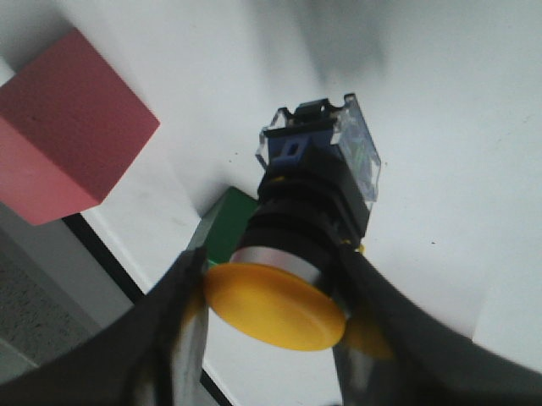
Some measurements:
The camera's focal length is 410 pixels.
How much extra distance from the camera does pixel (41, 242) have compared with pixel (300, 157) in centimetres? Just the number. 17.6
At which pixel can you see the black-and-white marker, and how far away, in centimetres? No black-and-white marker in this image.
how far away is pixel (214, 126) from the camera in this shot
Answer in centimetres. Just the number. 21.5
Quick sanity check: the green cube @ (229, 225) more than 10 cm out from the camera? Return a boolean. True
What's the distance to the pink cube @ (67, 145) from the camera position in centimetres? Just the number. 18.0
